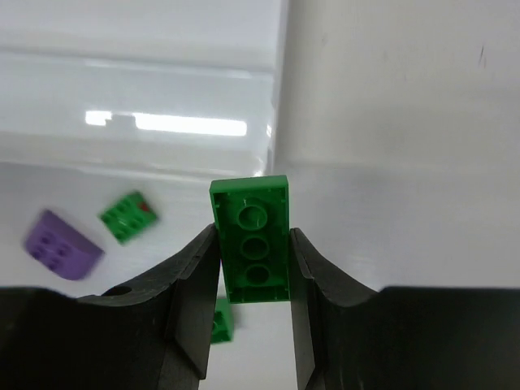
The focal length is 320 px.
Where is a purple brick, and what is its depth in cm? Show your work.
Location: (53, 243)
Opposite edges: (33, 228), (89, 269)
Apparent size = sqrt((89 - 33)^2 + (269 - 228)^2) = 69 px
Actual size ≈ 5.4 cm
Distance from the camera = focal length * actual size / apparent size = 320 * 5.4 / 69 = 25.0 cm
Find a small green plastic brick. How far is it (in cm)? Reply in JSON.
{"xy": [252, 205], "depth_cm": 12.6}
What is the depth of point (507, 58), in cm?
22.5
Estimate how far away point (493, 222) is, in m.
0.25
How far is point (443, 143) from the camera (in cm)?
23.9
